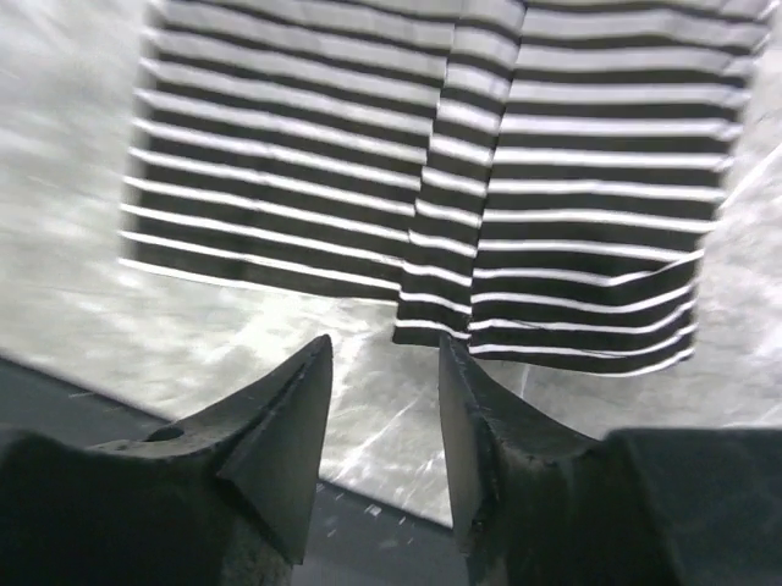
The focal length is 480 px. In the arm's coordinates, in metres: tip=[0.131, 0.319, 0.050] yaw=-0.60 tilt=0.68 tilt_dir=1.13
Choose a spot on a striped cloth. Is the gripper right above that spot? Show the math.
Striped cloth: at (495, 167)
Spot straight below the gripper: (392, 332)
Offset right in the picture ≈ 0.033 m
Offset up in the picture ≈ 0.056 m
Picture right, in the arm's axes = (cos(yaw), sin(yaw)) = (cos(-0.60), sin(-0.60)) = (0.825, -0.565)
Picture up, in the arm's axes = (-sin(yaw), cos(yaw)) = (0.565, 0.825)
Move = offset right × picture right + offset up × picture up = 0.033 × (0.825, -0.565) + 0.056 × (0.565, 0.825) = (0.059, 0.028) m
New position = tip + move = (0.131, 0.319) + (0.059, 0.028) = (0.190, 0.347) m
Distance to move = √(0.059² + 0.028²) = 0.065 m
Lined up (within 0.02 m)? 0.065 ≥ 0.02, so no
